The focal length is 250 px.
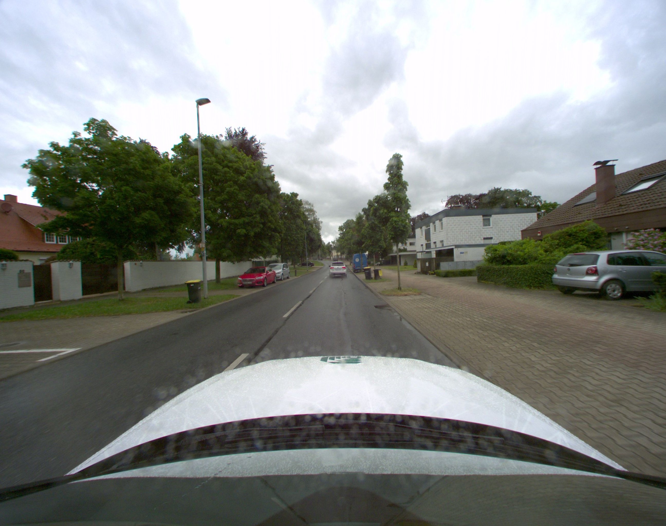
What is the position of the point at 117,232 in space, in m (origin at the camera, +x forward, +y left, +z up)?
(10.16, 8.99, 1.19)

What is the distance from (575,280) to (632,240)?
5.85 m

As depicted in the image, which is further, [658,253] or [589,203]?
[589,203]

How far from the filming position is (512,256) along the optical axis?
1102 centimetres

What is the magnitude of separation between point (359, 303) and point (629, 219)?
12780 mm

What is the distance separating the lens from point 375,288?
14.2 meters

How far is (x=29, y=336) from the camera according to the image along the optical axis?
5.77m

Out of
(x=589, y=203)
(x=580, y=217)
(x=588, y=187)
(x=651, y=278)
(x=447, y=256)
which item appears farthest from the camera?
(x=447, y=256)

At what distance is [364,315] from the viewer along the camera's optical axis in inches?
286

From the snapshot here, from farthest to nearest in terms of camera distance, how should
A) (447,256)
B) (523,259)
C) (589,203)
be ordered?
(447,256) → (589,203) → (523,259)

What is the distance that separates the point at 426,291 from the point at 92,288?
59.9 ft

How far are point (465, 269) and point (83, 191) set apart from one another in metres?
22.1

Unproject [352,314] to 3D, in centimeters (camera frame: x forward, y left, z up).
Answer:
(739, -43, -154)

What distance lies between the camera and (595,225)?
1166cm

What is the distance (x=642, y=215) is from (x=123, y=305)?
71.5ft

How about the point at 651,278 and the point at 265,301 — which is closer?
the point at 651,278

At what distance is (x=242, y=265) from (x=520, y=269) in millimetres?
32382

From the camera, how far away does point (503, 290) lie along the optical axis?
32.7 ft

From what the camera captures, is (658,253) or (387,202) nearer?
(658,253)

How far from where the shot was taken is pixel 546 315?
5.90 meters

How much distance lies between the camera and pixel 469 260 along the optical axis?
2300 centimetres

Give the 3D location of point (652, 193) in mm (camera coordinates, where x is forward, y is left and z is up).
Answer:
(11548, -14590, 3110)

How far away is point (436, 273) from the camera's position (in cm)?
1927
